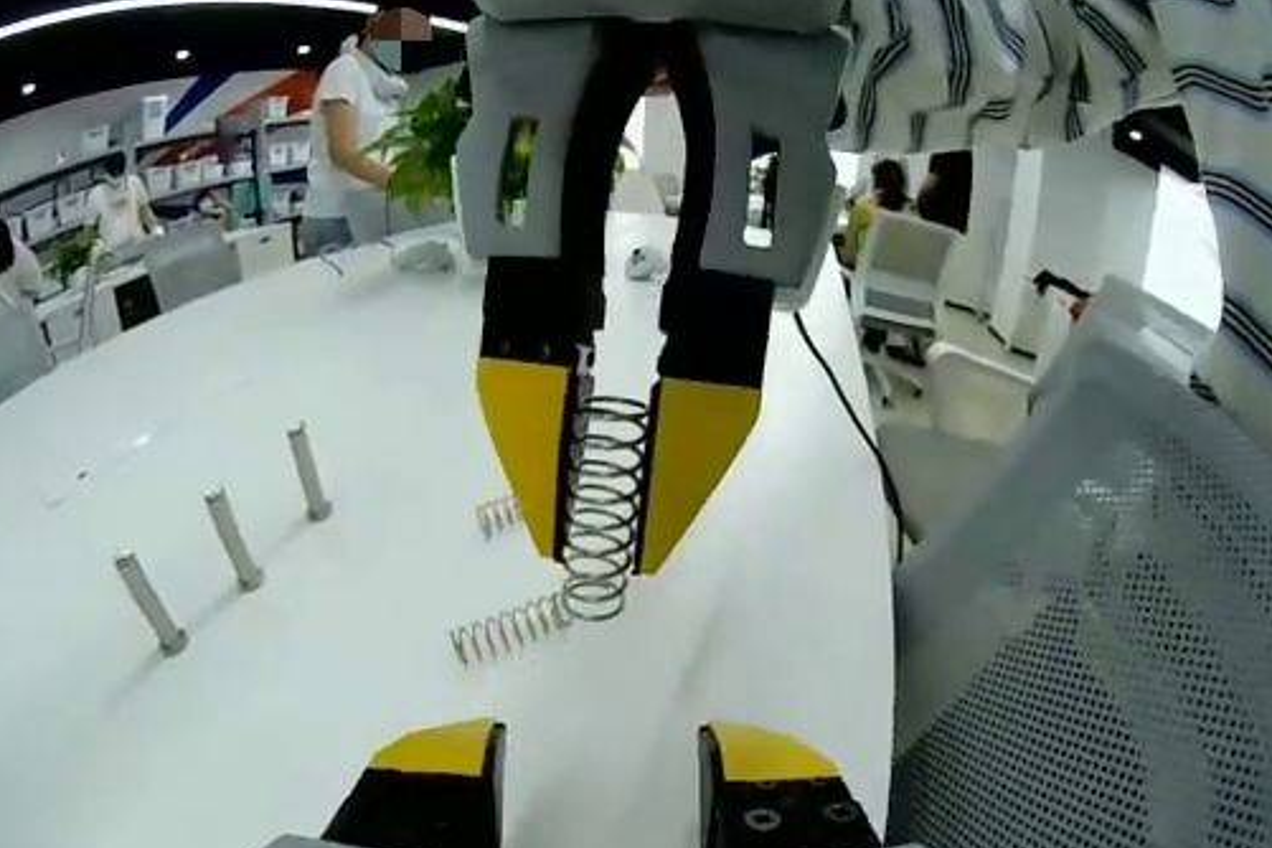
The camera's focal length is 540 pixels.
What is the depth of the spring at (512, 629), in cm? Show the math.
Physical size ≈ 5.0 cm
Edge pixels: (457, 651), (564, 610)
Size in the image = √((564 - 457)² + (651 - 610)²) = 115 px
Distance = focal length · physical size / size in the image = 540 · 5.0 / 115 = 23.5 cm
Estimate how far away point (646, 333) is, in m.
0.56
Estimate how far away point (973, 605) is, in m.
0.21
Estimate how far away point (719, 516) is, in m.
0.30
